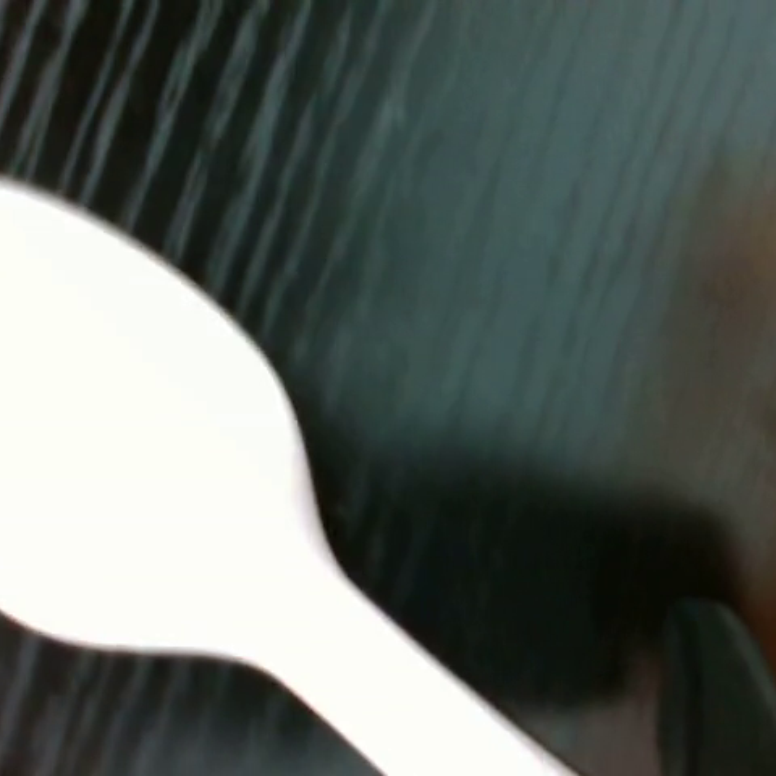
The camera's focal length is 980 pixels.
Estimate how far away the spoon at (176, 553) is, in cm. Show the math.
Physical size ≈ 3.3 cm
Edge pixels: (93, 647), (294, 421)
Size in the image = √((294 − 93)² + (647 − 421)²) = 302 px
Depth = focal length × physical size / size in the image = 980 × 3.3 / 302 = 10.7 cm
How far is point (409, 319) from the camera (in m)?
0.118
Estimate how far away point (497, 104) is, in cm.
11.8
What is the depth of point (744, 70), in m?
0.129
